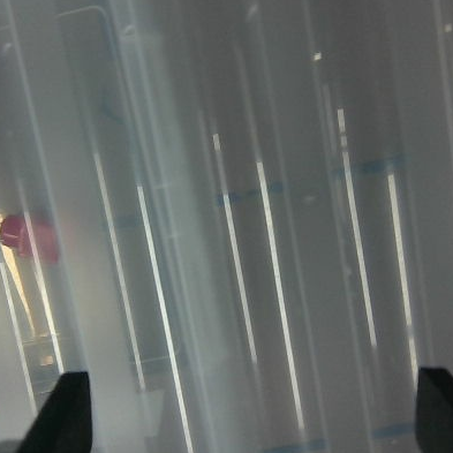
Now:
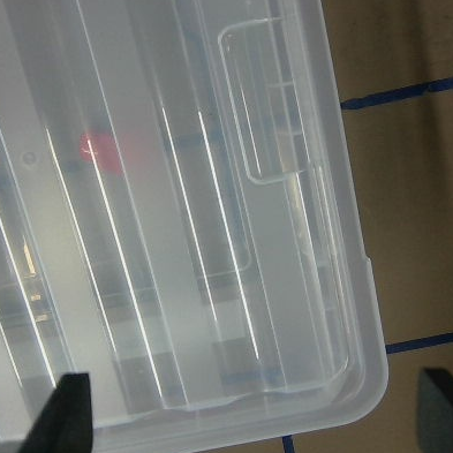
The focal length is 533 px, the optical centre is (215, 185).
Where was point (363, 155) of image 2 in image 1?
[309, 236]
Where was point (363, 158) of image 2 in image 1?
[309, 240]
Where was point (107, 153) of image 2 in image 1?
[43, 235]
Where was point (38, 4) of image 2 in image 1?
out of view
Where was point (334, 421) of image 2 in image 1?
out of view
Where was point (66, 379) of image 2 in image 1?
on the gripper
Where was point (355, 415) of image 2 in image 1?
out of view
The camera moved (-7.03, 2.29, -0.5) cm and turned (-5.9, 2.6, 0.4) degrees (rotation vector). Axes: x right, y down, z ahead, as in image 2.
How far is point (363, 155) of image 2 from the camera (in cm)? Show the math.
Same point in image 1: (309, 236)
Lens distortion: small
With the camera's turn undone = (309, 236) rotated by (5.9, -2.6, -0.4) degrees = (284, 180)
Shift in x = 284 - 363 = -79 px
Pixels from centre = 284 - 215 = 69 px
Depth = (focal length * move right - pixels from centre * move ahead) / shift = (533 * (-7.03) - 69 * (-0.5)) / (-79) = (-3746.99 - (-34.5)) / (-79) = -3712.49 / (-79) = 47.0 cm
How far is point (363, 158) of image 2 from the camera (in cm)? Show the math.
Same point in image 1: (309, 240)
Lens distortion: small
With the camera's turn undone = (309, 240) rotated by (5.9, -2.6, -0.4) degrees = (284, 184)
Shift in x = 284 - 363 = -79 px
Pixels from centre = 284 - 215 = 69 px
Depth = (focal length * move right - pixels from centre * move ahead) / shift = (533 * (-7.03) - 69 * (-0.5)) / (-79) = (-3746.99 - (-34.5)) / (-79) = -3712.49 / (-79) = 47.0 cm
